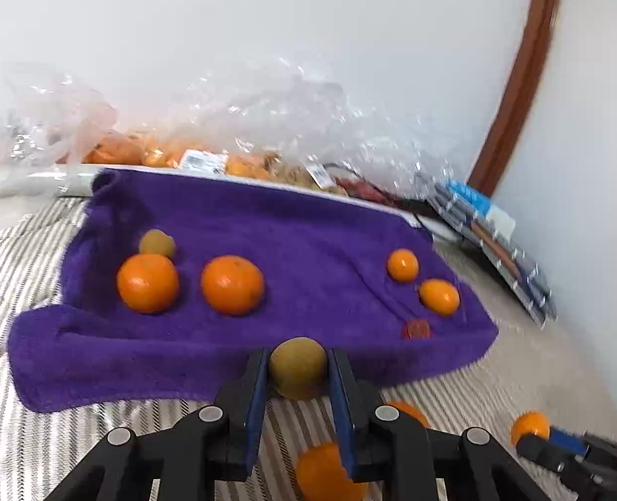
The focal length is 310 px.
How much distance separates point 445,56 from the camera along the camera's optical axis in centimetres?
47.5

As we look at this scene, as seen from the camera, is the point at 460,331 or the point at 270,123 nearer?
the point at 460,331

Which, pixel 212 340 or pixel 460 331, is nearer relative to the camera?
pixel 212 340

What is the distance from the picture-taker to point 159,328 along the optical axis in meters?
0.163

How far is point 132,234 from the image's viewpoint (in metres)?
0.223

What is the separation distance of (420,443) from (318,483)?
0.233 ft

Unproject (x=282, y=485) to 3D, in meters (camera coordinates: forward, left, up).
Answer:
(0.116, 0.012, -0.114)

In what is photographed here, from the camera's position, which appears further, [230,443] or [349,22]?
[349,22]

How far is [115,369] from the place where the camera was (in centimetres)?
11.1

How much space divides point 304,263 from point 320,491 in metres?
0.196

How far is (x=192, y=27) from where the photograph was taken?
0.320 metres

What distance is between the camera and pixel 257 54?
0.380 meters

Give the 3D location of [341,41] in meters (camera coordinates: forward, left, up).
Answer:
(0.409, -0.057, 0.342)

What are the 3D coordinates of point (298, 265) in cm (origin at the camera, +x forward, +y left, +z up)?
(26.9, 0.9, -1.4)

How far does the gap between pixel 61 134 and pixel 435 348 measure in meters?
0.378

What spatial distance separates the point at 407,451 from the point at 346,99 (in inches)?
19.80

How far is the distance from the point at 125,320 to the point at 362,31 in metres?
0.520

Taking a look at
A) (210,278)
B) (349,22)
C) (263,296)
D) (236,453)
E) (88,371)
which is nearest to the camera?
(236,453)

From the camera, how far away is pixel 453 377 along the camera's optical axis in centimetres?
21.9

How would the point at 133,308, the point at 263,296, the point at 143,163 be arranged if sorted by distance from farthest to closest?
1. the point at 143,163
2. the point at 263,296
3. the point at 133,308

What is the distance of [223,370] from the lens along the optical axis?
0.134 meters

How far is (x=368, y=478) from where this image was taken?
0.062 m
